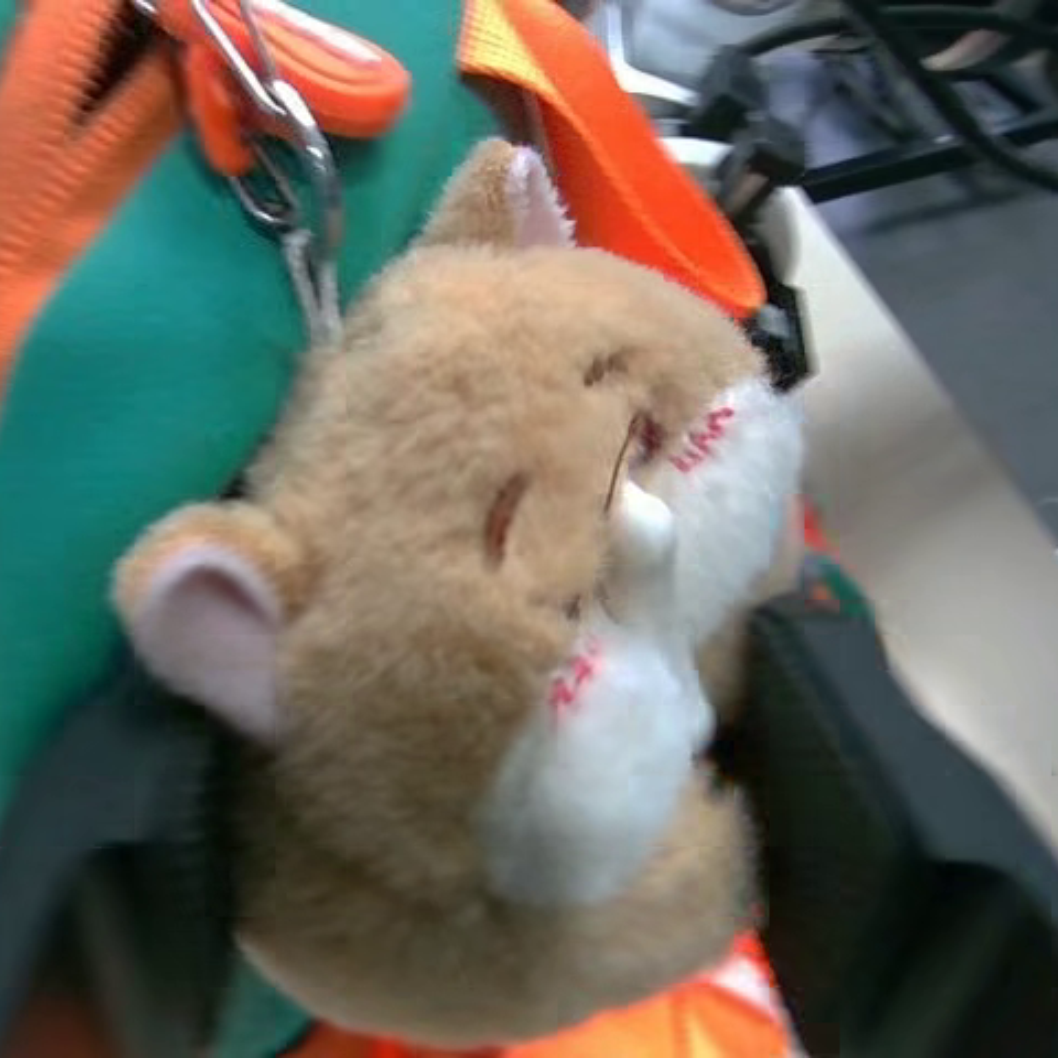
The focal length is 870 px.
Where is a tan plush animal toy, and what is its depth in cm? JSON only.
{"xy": [525, 664], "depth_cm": 6.6}
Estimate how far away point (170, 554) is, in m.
0.06
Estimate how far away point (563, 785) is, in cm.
6.7
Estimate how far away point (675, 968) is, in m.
0.08
